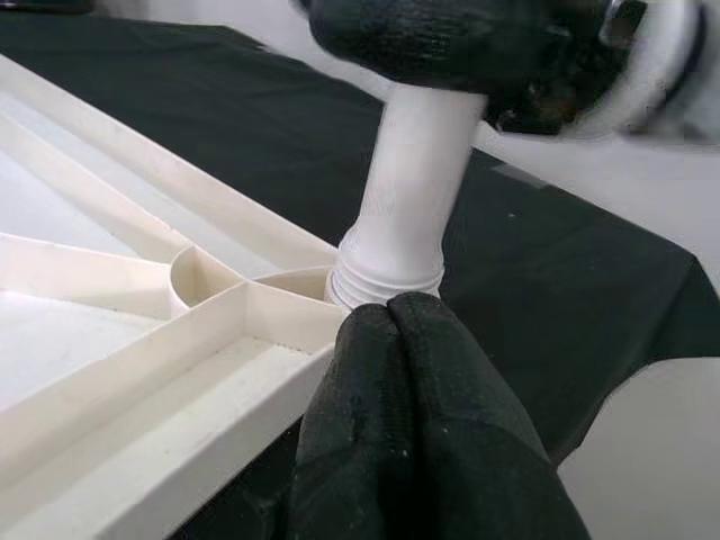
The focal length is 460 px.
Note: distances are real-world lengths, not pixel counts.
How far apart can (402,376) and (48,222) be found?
302 millimetres

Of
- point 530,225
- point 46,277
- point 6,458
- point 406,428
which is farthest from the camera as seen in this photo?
point 530,225

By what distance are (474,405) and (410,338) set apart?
1.8 centimetres

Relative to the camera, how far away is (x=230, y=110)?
545 millimetres

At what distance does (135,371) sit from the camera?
19.0 centimetres

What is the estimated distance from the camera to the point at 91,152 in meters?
0.349

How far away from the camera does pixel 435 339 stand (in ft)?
0.245

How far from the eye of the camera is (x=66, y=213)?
298mm

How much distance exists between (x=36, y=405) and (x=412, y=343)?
6.52 inches

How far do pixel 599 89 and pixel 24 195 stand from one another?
1.136 ft

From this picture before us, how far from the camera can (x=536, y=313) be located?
32.4 cm

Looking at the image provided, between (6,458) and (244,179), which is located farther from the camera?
(244,179)

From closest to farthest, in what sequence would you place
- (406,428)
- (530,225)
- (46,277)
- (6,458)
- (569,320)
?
(406,428) → (6,458) → (46,277) → (569,320) → (530,225)

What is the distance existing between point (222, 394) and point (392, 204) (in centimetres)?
11.0

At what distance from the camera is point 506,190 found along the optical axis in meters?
0.505

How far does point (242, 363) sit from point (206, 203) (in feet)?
0.408

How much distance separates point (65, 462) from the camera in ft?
0.543

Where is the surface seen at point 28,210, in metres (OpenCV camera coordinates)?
(-0.217, -0.039, 0.294)

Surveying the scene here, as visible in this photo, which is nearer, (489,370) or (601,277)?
(489,370)

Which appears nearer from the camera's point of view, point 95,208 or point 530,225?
point 95,208

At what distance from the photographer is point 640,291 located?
0.383m

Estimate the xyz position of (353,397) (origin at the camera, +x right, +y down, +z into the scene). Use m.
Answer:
(-0.001, 0.018, 0.066)

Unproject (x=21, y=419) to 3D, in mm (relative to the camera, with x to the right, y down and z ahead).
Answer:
(-125, 54, 166)
